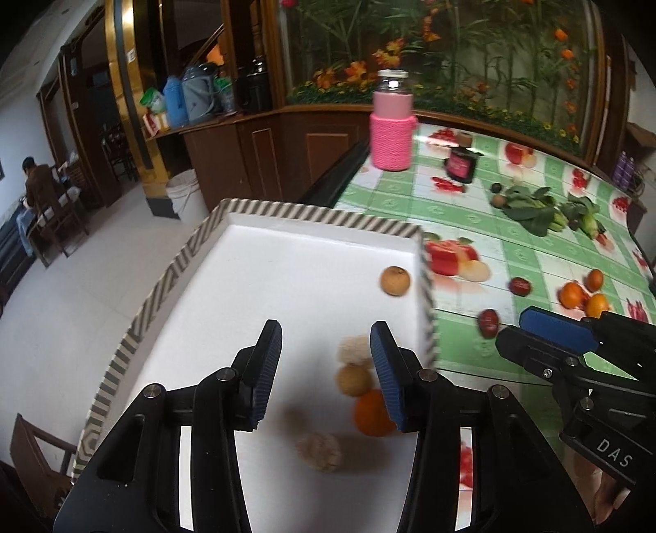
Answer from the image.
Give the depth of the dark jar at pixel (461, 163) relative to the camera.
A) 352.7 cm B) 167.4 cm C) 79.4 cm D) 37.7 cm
D)
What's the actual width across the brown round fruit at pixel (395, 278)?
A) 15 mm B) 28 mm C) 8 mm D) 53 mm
B)
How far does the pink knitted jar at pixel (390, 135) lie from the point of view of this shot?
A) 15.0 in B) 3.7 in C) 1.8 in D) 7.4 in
A)
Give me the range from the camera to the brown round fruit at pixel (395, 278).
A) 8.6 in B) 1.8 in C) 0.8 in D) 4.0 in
A)
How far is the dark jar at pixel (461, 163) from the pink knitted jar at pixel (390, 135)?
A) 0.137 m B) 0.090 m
A)
